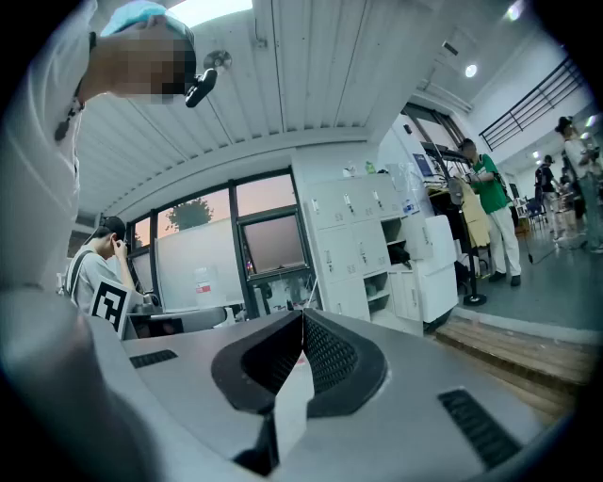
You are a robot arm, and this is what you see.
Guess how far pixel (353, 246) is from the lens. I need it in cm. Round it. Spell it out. One hundred fifteen centimetres
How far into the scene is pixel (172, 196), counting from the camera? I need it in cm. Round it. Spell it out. One hundred eighty-one centimetres
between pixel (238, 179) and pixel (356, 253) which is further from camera Pixel (238, 179)
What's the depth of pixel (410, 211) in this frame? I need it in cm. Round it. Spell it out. One hundred sixteen centimetres
